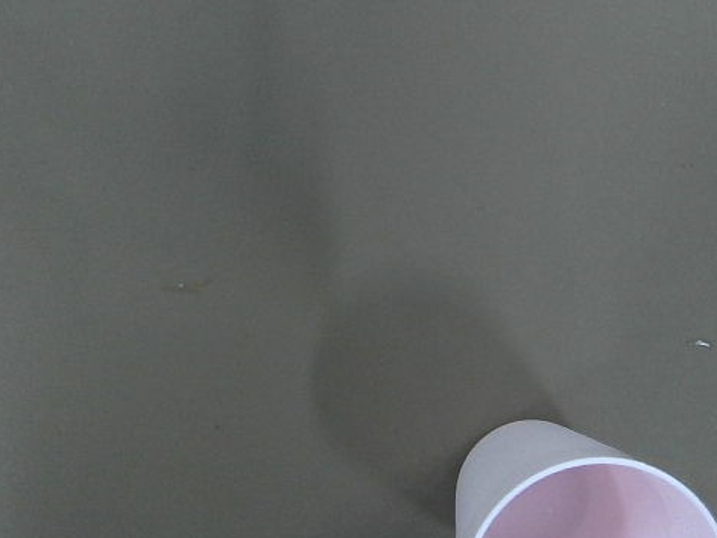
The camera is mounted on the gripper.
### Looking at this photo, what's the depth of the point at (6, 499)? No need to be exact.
0.27 m

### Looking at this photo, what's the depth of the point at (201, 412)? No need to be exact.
0.27 m

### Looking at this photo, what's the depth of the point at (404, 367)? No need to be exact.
0.27 m

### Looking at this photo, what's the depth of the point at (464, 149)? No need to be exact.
0.27 m

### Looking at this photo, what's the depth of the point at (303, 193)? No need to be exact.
0.27 m

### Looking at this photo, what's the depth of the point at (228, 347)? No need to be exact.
0.27 m

